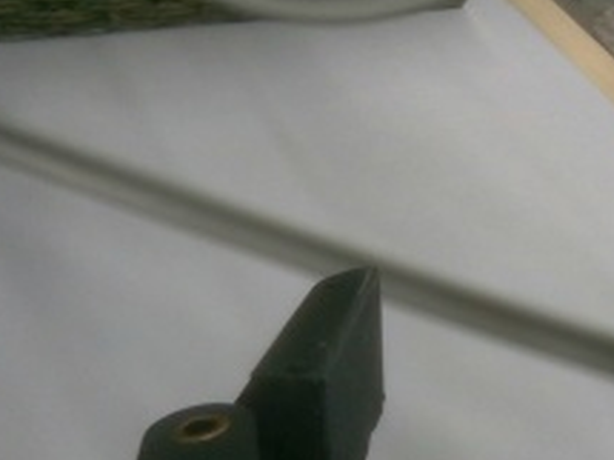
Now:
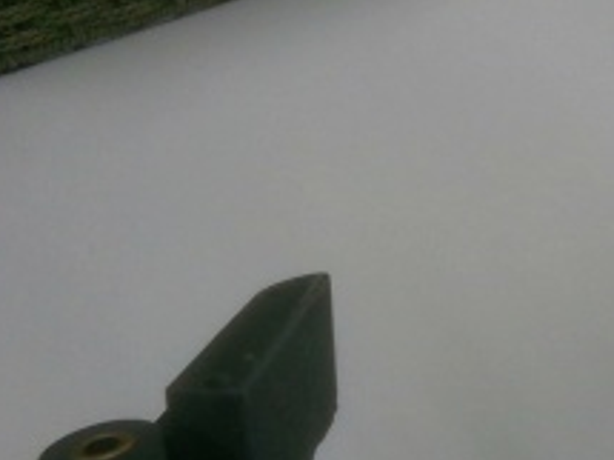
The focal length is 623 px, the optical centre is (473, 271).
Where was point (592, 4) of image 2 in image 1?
[515, 120]
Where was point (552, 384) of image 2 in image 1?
out of view
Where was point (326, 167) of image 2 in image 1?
[231, 235]
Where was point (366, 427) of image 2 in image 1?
out of view
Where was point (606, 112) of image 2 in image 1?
[504, 234]
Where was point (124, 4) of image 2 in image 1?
[53, 9]
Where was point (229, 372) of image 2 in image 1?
on the gripper
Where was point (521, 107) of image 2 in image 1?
[429, 211]
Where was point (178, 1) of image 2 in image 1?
[113, 18]
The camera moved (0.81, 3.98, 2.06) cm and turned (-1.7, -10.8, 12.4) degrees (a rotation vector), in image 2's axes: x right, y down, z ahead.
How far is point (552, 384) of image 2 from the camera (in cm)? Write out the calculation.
In image 1: out of view, so can't triangulate
Depth ~ 21.7 cm
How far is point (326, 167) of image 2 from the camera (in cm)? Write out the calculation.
In image 1: (231, 235)
Lens distortion: small
With the camera's turn undone = (231, 235) rotated by (1.7, 10.8, -12.4) degrees = (353, 257)
Shift in y = 257 - 167 = 90 px
Pixels from centre = 257 - 271 = -14 px
Depth = (focal length * move down - pixels from centre * move ahead) / shift = (623 * 3.98 - (-14) * 2.06) / 90 = (2479.54 - (-28.84)) / 90 = 2508.38 / 90 = 27.9 cm
